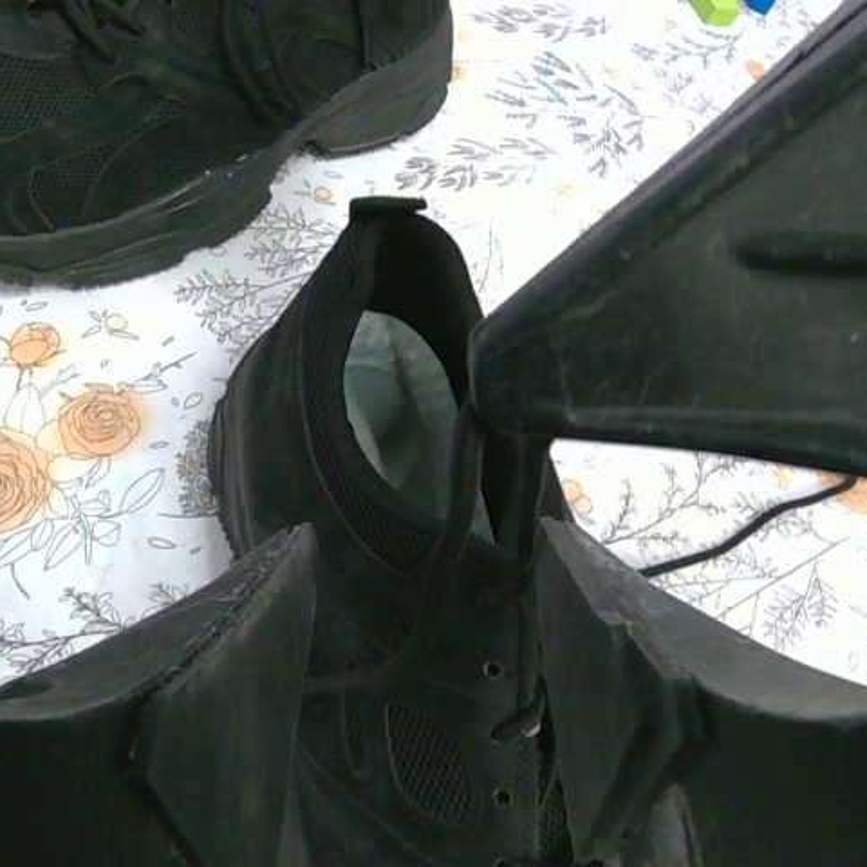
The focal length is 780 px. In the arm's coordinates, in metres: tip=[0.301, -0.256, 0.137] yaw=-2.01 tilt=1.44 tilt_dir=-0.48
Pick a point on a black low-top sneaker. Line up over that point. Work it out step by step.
Black low-top sneaker: at (423, 763)
Going straight down, the gripper lands at: (424, 539)
Gap right in the image ≈ 0.016 m
Gap up in the image ≈ -0.031 m
Image right, in the arm's axes = (cos(yaw), sin(yaw)) = (cos(-2.01), sin(-2.01)) = (-0.425, -0.905)
Image up, in the arm's axes = (-sin(yaw), cos(yaw)) = (0.905, -0.425)
Move = gap right × image right + gap up × image up = 0.016 × (-0.425, -0.905) + (-0.031) × (0.905, -0.425) = (-0.035, -0.001) m
Goal = tip + move = (0.301, -0.256) + (-0.035, -0.001) = (0.266, -0.257) m
Length of the move = √((-0.035)² + (-0.001)²) = 0.035 m
Lined up already (within 0.02 m)? 0.035 ≥ 0.02, so no
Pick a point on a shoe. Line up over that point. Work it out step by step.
Shoe: at (56, 139)
Going straight down, the gripper lands at: (424, 539)
Gap right in the image ≈ -0.110 m
Gap up in the image ≈ 0.158 m
Image right, in the arm's axes = (cos(yaw), sin(yaw)) = (cos(-2.01), sin(-2.01)) = (-0.425, -0.905)
Image up, in the arm's axes = (-sin(yaw), cos(yaw)) = (0.905, -0.425)
Move = gap right × image right + gap up × image up = -0.110 × (-0.425, -0.905) + 0.158 × (0.905, -0.425) = (0.190, 0.032) m
Goal = tip + move = (0.301, -0.256) + (0.190, 0.032) = (0.491, -0.224) m
Length of the move = √(0.190² + 0.032²) = 0.193 m
Lined up already (within 0.02 m)? 0.193 ≥ 0.02, so no
